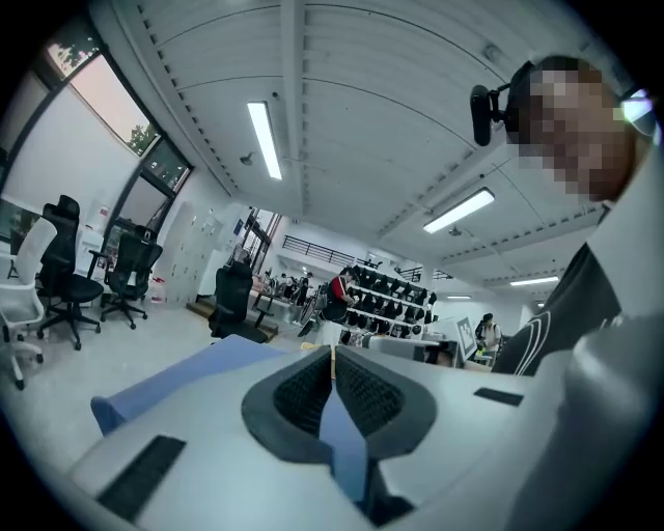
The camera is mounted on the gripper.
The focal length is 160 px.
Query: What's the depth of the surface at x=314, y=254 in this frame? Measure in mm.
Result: 4827
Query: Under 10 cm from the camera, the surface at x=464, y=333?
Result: no
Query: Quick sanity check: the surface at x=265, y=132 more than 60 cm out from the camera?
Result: yes
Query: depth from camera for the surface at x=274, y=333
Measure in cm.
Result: 289.4
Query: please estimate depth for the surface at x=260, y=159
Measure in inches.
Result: 89.8
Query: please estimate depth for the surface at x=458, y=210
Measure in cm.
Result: 158.1
